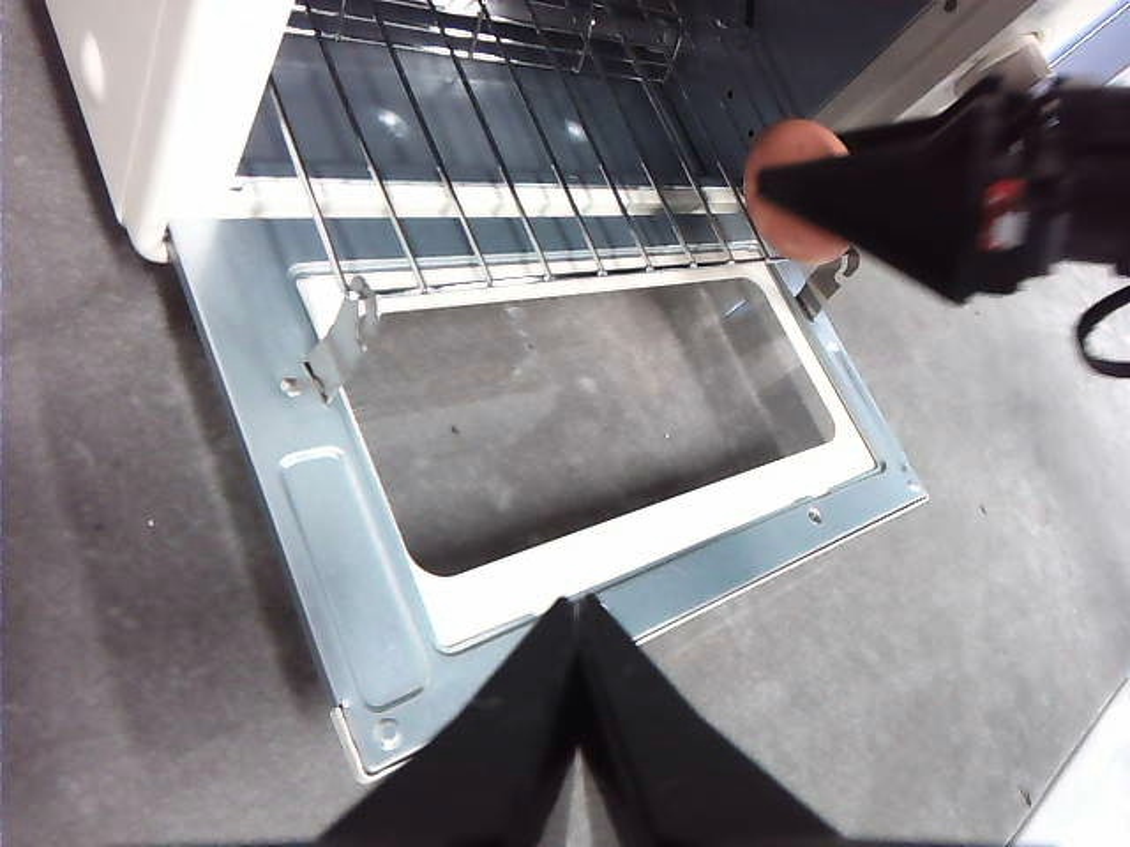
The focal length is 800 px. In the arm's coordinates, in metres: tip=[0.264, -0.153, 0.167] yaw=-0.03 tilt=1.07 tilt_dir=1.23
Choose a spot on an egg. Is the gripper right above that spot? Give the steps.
Egg: pixel (793, 145)
Going straight down, the gripper lands at: (360, 775)
Offset right in the image ~ 0.106 m
Offset up in the image ~ 0.220 m
Image right, in the arm's axes = (cos(yaw), sin(yaw)) = (cos(-0.03), sin(-0.03)) = (1.000, -0.030)
Image up, in the arm's axes = (-sin(yaw), cos(yaw)) = (0.030, 1.000)
Move = offset right * image right + offset up * image up = 0.106 * (1.000, -0.030) + 0.220 * (0.030, 1.000) = (0.113, 0.217) m
Goal = tip + move = (0.264, -0.153) + (0.113, 0.217) = (0.377, 0.064) m
Distance to move = sqrt(0.113**2 + 0.217**2) = 0.245 m
Lined up (within 0.02 m)? 0.245 >= 0.02, so no
